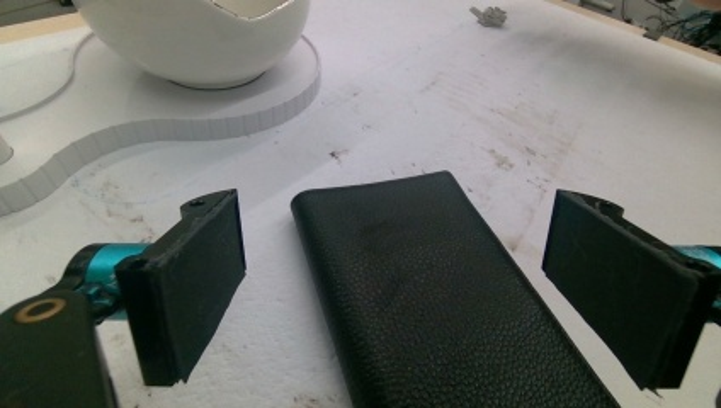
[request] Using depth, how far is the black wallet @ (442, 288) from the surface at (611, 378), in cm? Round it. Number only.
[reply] 9
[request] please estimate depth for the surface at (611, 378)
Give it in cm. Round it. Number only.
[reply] 16
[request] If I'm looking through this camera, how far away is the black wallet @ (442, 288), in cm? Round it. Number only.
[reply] 16
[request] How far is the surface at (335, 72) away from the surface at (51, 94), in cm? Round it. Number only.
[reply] 19
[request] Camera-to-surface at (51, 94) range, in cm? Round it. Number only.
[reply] 22
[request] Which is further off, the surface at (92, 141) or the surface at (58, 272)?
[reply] surface at (92, 141)
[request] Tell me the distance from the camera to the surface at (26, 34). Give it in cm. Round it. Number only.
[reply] 31
